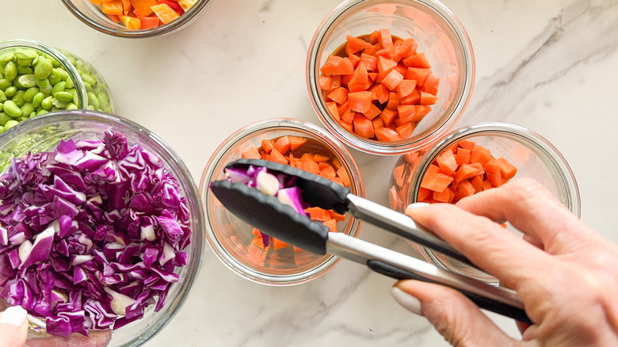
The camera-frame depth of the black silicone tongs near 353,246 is 35.5 centimetres.
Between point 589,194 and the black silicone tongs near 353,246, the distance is 25.5 centimetres.
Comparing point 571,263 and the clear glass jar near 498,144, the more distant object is the clear glass jar near 498,144.
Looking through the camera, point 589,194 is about 53.1 centimetres away.
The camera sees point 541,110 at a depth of 53.0 centimetres.
